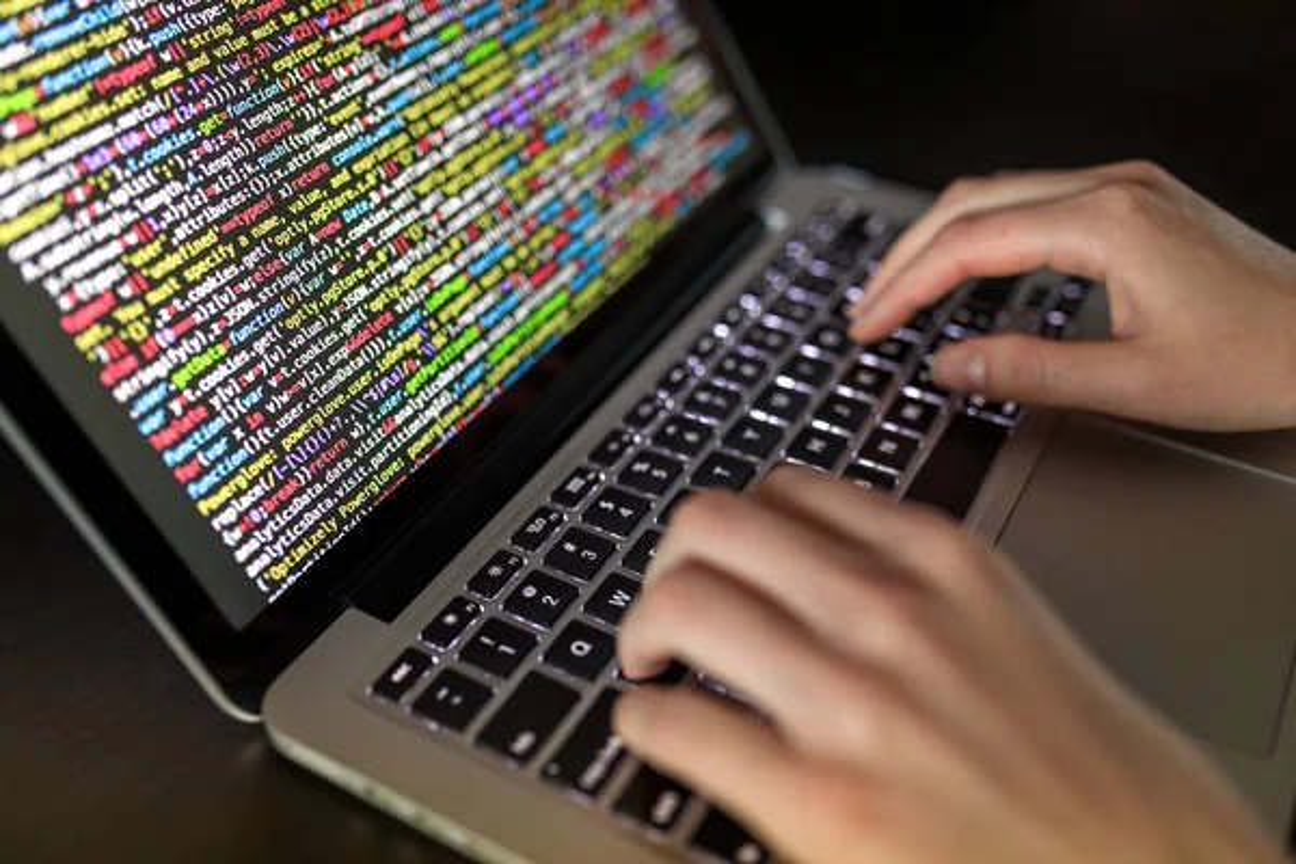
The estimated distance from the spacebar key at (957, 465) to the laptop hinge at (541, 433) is 15.5 cm.
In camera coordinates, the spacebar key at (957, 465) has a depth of 63.0 cm.
